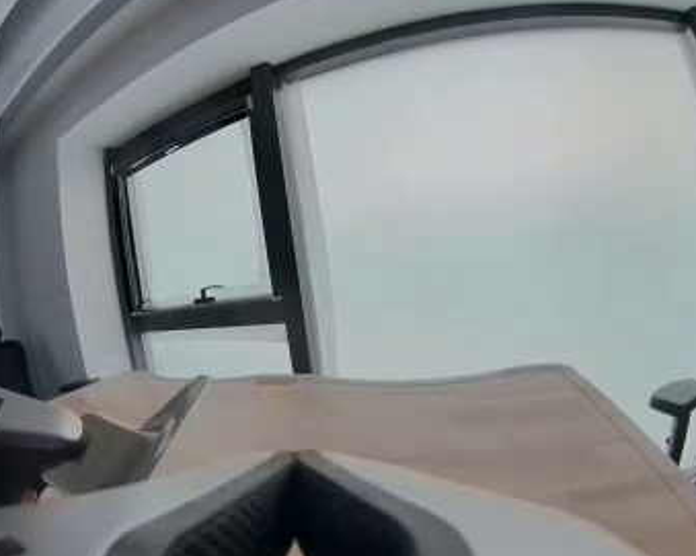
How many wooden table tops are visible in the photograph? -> There is one wooden table top visible.
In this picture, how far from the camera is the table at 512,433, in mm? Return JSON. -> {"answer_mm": 426}
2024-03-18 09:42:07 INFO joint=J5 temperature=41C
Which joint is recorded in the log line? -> The joint recorded in the log line is J5.
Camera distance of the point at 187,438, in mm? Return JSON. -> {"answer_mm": 488}
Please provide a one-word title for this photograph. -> Workspace
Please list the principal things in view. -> The view contains a table, dark-framed windows, pale walls, part of a chair, and gripper jaws.
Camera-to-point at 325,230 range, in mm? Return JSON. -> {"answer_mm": 1098}
